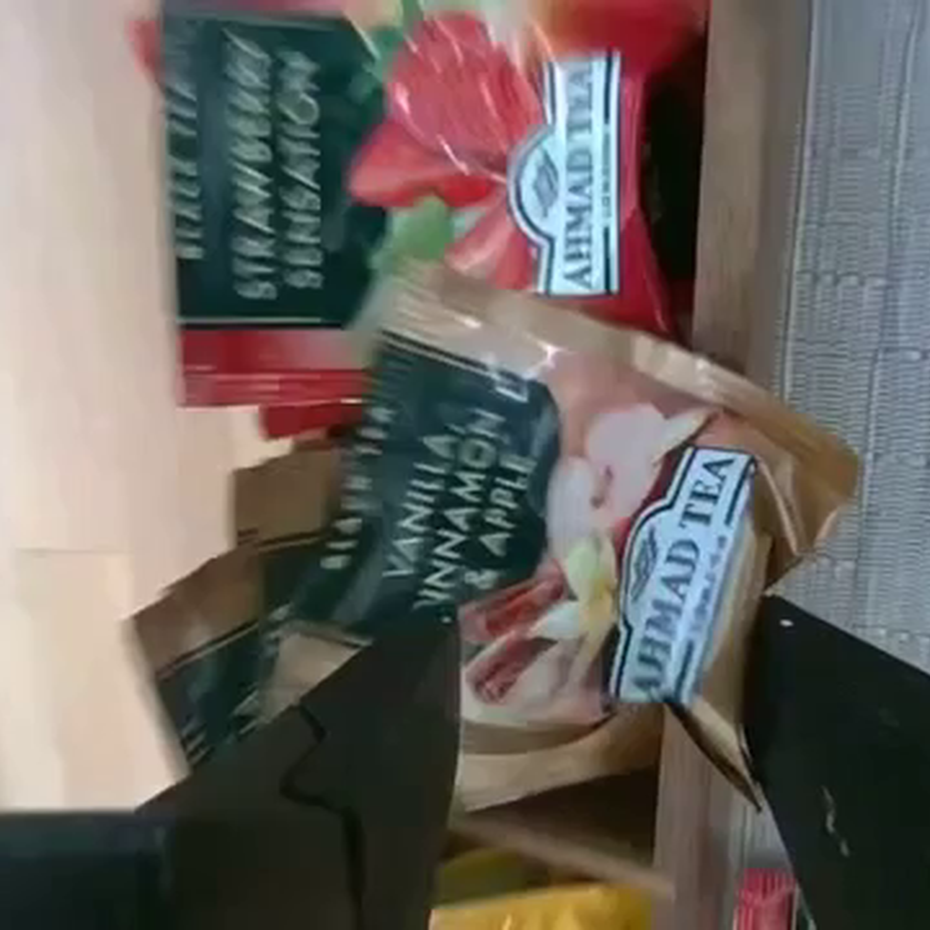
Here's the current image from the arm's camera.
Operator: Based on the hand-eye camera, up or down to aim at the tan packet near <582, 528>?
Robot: up
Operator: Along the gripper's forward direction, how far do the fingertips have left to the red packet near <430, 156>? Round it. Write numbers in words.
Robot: three centimetres
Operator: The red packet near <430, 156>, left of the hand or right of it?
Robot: left
